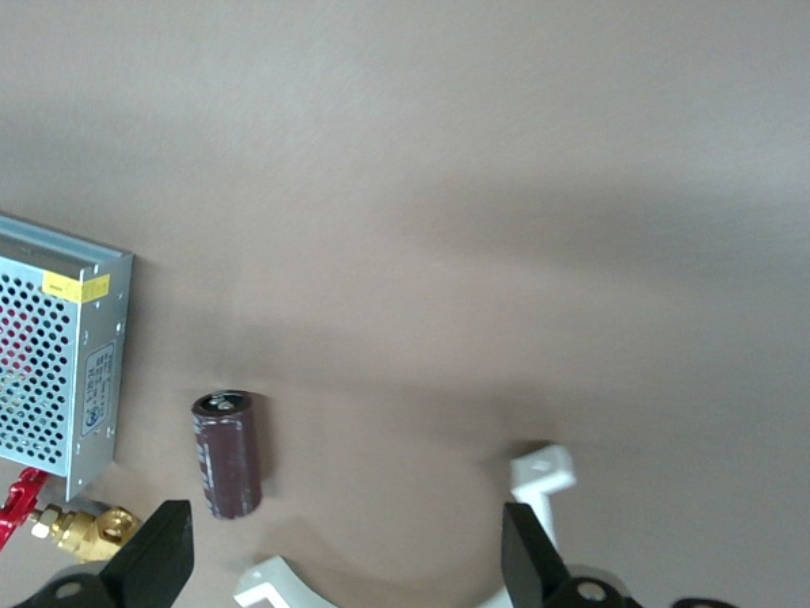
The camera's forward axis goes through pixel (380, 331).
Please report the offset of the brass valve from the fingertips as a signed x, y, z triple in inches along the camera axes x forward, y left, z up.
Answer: [5.3, 6.7, -1.9]
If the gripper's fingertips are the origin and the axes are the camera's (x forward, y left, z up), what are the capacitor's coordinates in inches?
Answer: [3.9, 2.6, 0.0]
